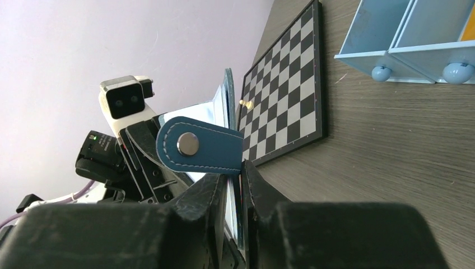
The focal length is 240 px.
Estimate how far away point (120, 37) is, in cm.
69.9
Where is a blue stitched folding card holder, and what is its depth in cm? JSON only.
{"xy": [198, 145], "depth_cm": 10.2}
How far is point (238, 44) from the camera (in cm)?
80.9
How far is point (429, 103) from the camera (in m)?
0.25
